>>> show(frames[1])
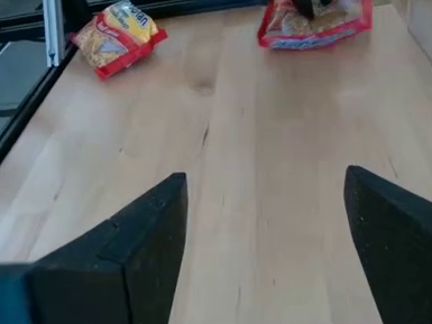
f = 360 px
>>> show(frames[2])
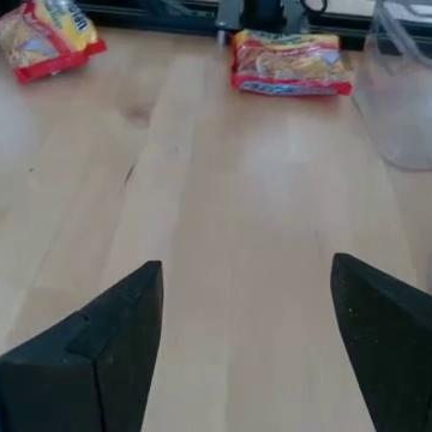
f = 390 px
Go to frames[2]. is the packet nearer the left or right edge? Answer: Right.
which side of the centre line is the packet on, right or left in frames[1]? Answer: Left.
